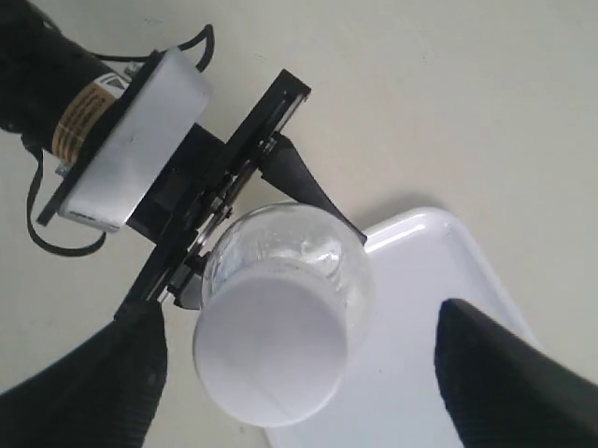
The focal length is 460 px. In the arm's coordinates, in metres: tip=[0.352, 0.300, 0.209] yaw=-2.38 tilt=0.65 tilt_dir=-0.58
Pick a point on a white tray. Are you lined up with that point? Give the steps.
White tray: pixel (428, 261)
Where the gripper would land if lowered straight down: (303, 336)
Gap right in the image ≈ 0.062 m
Gap up in the image ≈ 0.057 m
Image right, in the arm's axes = (cos(yaw), sin(yaw)) = (cos(-2.38), sin(-2.38)) = (-0.724, -0.690)
Image up, in the arm's axes = (-sin(yaw), cos(yaw)) = (0.690, -0.724)
Move = gap right × image right + gap up × image up = 0.062 × (-0.724, -0.690) + 0.057 × (0.690, -0.724) = (-0.006, -0.084) m
Target = tip + move = (0.352, 0.300) + (-0.006, -0.084) = (0.346, 0.216) m
Length of the move = √((-0.006)² + (-0.084)²) = 0.084 m
Lined up (within 0.02 m)? 0.084 ≥ 0.02, so no
